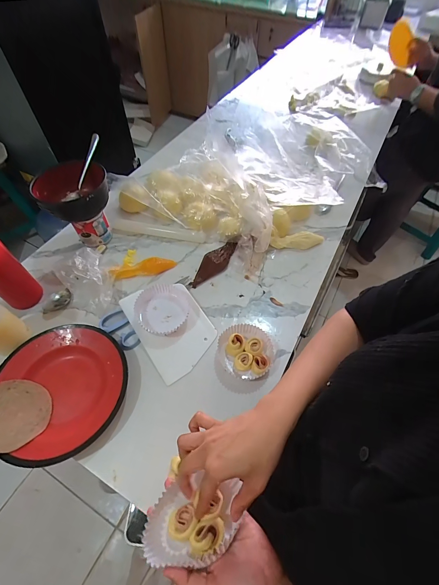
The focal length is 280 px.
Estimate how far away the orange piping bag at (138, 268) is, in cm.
59.6
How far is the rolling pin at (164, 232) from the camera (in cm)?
65.3
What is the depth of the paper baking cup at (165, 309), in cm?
53.1
